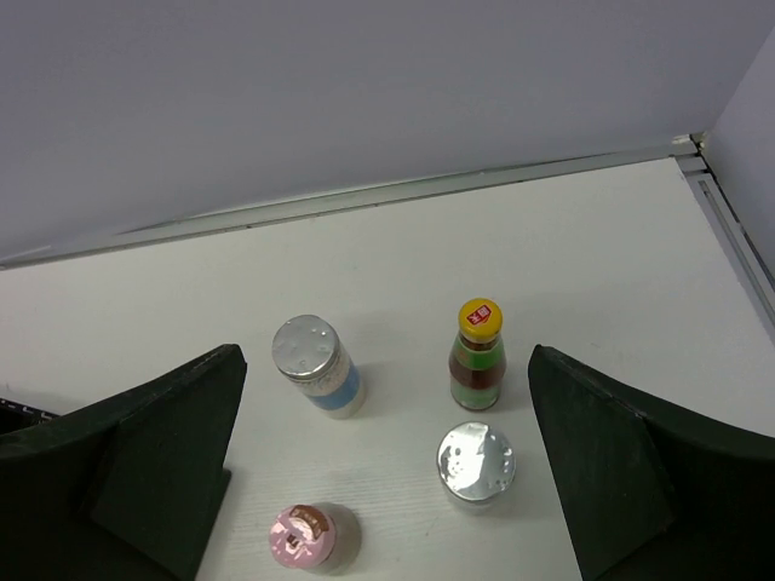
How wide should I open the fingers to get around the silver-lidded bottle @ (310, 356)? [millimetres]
54

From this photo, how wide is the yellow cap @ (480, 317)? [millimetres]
31

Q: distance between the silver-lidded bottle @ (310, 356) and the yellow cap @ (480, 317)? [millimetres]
147

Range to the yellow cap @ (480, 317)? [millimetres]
355

